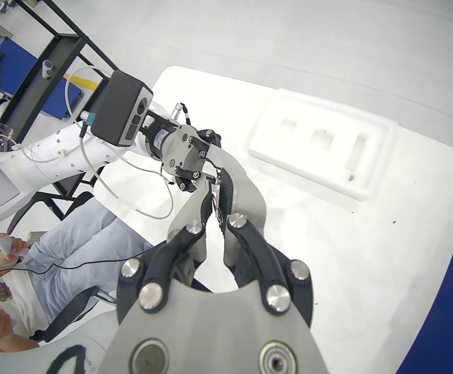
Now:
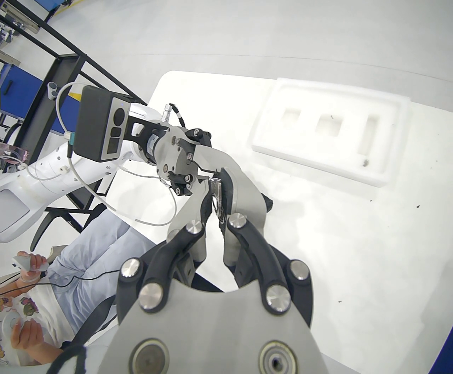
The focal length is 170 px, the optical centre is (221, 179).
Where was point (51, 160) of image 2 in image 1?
[49, 143]
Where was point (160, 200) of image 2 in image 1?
[152, 194]
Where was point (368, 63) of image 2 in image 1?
[363, 83]
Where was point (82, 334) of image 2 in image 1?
[58, 324]
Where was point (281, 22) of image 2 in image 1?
[286, 33]
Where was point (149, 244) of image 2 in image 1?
[136, 238]
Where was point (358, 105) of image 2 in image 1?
[350, 124]
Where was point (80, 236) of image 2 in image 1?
[61, 223]
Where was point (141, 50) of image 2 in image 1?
[143, 40]
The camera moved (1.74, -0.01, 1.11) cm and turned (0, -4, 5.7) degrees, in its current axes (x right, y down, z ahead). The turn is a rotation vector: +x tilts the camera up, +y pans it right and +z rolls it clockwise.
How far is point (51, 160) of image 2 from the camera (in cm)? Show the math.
Match in image 1: (49, 143)
Lens distortion: too large to triangulate
Depth ≈ 28.4 cm
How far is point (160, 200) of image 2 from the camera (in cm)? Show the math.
Match in image 1: (152, 194)
Lens distortion: small
Without the rotation = (152, 194) rotated by (0, 4, -5.7) degrees = (167, 200)
Parallax in x = 167 − 160 = 7 px, too small to triangulate
Depth ≈ 55.6 cm
